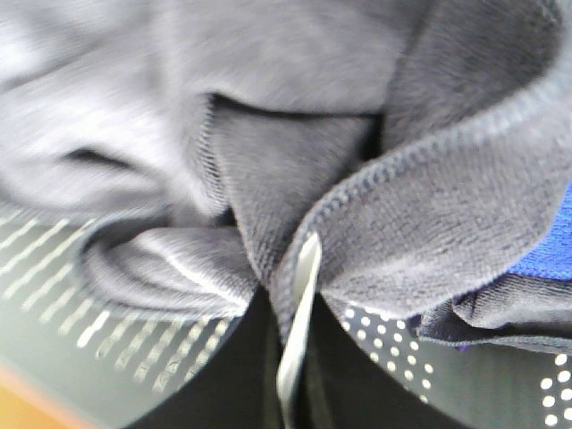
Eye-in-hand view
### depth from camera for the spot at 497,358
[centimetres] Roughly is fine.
About 25 centimetres

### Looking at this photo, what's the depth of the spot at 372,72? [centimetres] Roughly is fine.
About 13 centimetres

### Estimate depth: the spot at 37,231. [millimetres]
About 227 millimetres

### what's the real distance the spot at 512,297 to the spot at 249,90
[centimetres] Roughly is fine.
About 16 centimetres

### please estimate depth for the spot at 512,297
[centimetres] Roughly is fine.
About 20 centimetres

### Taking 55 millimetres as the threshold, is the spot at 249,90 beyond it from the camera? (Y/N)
Y

